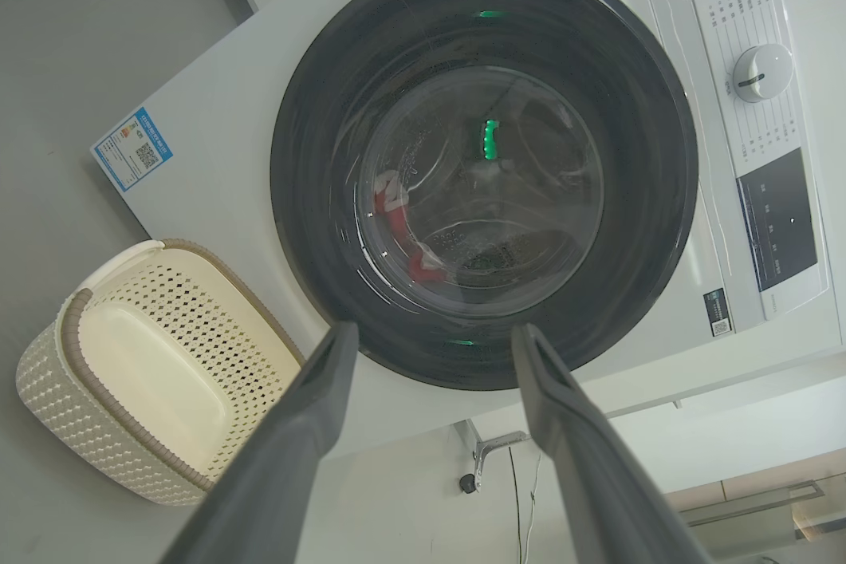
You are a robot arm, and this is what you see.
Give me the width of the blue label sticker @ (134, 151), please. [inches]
about 2.5 inches
